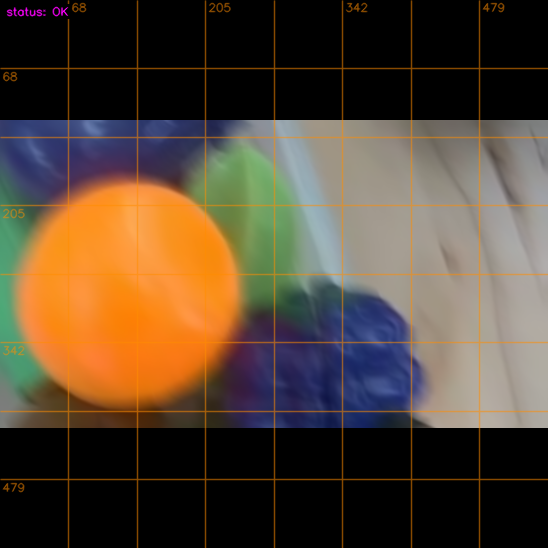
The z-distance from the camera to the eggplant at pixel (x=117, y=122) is 0.139 m.
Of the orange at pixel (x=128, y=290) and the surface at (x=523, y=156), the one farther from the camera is the surface at (x=523, y=156).
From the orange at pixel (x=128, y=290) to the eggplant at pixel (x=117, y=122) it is 0.047 m.
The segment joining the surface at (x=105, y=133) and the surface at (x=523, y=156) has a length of 0.192 m.
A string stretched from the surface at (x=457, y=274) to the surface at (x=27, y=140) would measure 0.176 m.
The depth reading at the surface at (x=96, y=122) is 0.137 m.
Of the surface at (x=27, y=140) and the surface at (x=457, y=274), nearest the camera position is the surface at (x=27, y=140).
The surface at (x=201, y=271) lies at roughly 0.123 m from the camera.
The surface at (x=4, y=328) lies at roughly 0.149 m from the camera.
